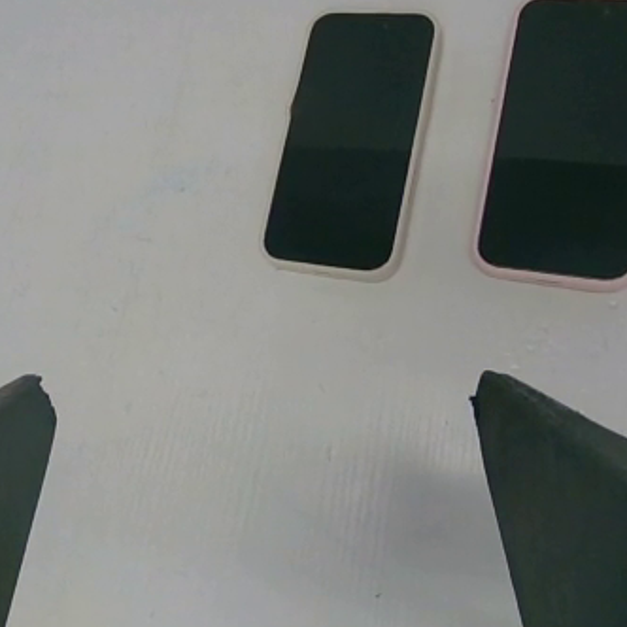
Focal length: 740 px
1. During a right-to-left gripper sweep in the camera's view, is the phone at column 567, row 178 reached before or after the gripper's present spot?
Before.
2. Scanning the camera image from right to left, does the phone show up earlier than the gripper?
Yes.
